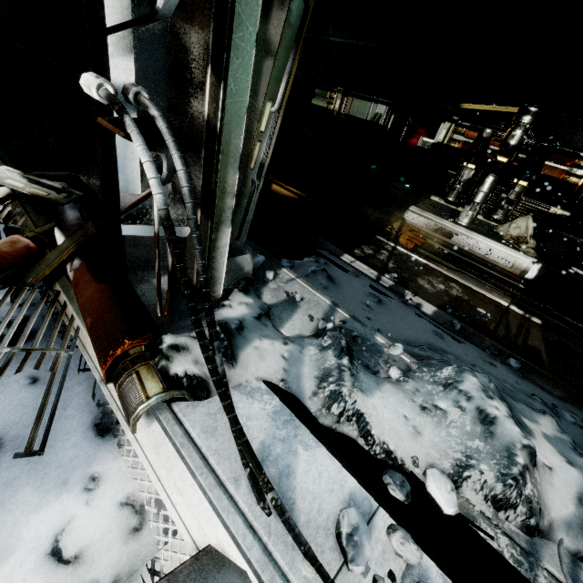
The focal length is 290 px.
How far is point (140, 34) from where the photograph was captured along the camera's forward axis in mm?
1643

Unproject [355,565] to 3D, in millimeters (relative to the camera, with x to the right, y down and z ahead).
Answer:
(261, 1114, 1187)

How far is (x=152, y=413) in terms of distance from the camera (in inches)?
60.7

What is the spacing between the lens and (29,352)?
167 centimetres

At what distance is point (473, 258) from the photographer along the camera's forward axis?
249 inches

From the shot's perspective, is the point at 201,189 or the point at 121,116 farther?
the point at 201,189

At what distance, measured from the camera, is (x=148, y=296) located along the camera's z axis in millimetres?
2115

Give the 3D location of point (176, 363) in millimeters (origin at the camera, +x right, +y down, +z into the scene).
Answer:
(-628, 395, 1590)

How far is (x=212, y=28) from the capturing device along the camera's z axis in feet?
4.95

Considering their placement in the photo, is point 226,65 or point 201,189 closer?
point 226,65

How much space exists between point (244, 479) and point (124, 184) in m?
1.61

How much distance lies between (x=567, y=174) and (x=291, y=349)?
330 inches

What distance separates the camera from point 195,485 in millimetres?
1327

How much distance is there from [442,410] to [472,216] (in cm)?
637

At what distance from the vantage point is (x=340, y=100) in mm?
9680

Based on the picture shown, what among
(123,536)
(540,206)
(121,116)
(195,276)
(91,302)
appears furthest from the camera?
(540,206)

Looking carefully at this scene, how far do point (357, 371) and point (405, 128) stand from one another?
10661mm

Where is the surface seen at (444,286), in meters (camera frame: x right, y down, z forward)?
(2.55, -0.08, 4.84)

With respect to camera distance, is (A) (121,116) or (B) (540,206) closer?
(A) (121,116)

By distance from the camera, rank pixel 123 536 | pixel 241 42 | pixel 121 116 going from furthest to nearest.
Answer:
pixel 241 42, pixel 123 536, pixel 121 116

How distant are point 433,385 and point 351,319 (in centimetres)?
87

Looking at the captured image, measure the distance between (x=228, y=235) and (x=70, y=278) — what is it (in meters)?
1.21

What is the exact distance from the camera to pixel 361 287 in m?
4.03
